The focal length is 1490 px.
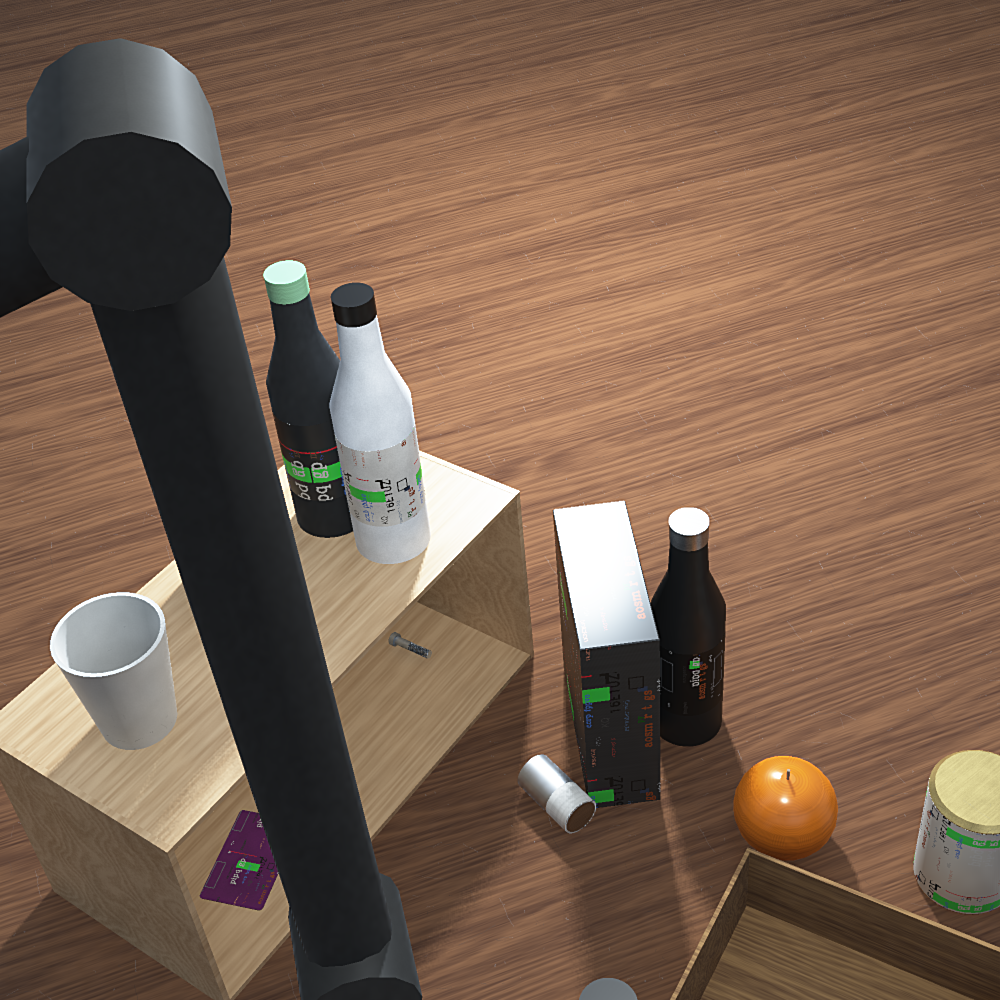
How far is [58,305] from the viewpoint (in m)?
1.83

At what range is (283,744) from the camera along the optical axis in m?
0.75

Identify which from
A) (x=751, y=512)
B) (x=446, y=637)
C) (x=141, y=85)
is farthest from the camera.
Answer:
(x=751, y=512)

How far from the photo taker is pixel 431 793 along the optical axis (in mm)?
1239

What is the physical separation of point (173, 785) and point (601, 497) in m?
0.61

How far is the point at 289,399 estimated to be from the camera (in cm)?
109.8

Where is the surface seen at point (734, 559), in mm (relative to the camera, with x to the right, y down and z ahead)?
(222, 56, 1416)

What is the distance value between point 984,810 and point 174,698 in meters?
0.58

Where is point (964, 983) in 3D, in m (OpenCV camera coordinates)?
(0.329, 0.343, 1.058)

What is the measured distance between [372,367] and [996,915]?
0.62 metres

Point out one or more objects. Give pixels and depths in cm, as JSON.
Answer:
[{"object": "box", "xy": [609, 653], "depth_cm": 109.2}, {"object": "bolt", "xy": [408, 645], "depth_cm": 134.5}]

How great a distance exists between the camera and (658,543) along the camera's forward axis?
1440mm

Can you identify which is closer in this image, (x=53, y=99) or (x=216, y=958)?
(x=53, y=99)

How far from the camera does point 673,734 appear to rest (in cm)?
124.9

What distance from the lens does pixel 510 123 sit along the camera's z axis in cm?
208.6

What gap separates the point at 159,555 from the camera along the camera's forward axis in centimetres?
148.0

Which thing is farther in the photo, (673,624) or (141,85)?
(673,624)

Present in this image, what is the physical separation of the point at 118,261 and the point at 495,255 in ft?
4.33
